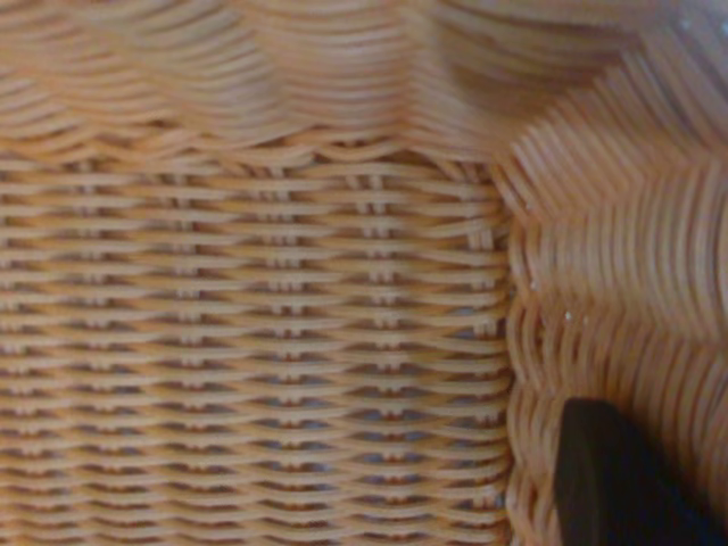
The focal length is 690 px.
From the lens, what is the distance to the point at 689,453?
10.0cm

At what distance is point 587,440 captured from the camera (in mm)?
107

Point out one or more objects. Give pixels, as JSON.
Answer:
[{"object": "wicker", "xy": [251, 342]}]
